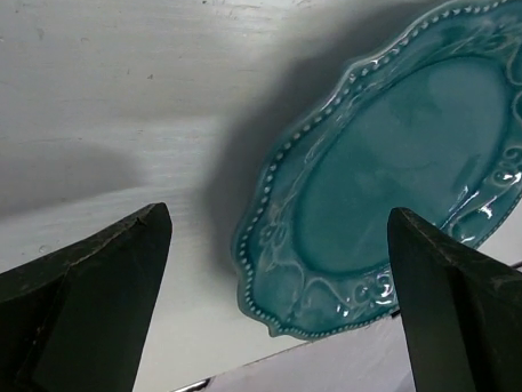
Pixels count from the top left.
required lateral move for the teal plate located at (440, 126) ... right
